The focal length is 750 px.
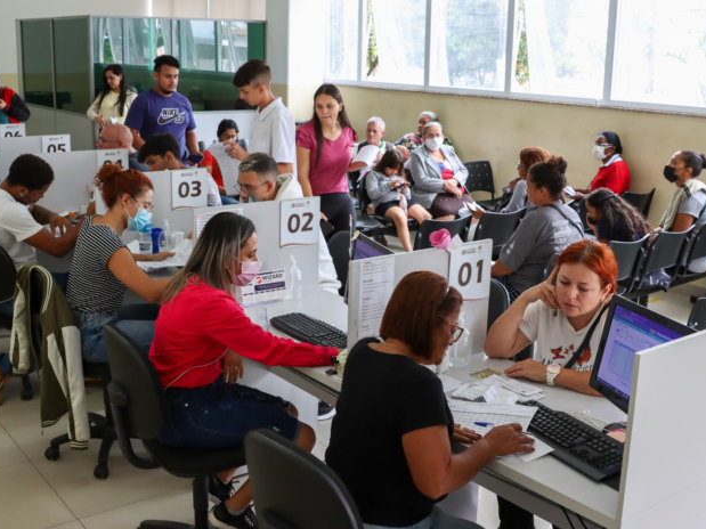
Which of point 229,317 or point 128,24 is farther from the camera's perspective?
point 128,24

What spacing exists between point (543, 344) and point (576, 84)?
5.20m

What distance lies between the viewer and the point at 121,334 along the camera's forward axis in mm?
2174

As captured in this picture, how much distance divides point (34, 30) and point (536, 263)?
6.87m

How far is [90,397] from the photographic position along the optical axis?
3.73 m

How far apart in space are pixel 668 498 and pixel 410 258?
1.04 m

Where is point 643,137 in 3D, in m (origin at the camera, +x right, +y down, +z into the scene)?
(2.42, -1.06, 6.29)

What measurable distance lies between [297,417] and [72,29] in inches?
240

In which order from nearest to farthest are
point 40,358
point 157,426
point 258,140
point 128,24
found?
point 157,426 < point 40,358 < point 258,140 < point 128,24

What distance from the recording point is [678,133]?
6.02m

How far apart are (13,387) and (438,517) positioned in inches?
108

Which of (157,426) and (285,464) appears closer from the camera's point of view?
(285,464)

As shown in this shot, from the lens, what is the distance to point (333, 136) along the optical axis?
4339 mm

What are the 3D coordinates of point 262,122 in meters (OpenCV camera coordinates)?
(-0.51, -0.81, 4.28)

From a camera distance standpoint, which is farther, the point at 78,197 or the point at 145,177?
the point at 78,197

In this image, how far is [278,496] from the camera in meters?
1.55

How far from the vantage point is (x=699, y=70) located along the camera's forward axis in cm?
601

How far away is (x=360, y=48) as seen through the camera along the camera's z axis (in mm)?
9478

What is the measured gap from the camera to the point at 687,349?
1.55 metres

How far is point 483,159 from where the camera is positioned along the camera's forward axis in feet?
26.0

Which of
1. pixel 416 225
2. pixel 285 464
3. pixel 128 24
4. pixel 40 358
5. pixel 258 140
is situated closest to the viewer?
pixel 285 464

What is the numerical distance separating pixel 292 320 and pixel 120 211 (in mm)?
1004

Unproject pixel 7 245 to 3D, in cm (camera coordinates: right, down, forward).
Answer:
(-175, -10, 379)
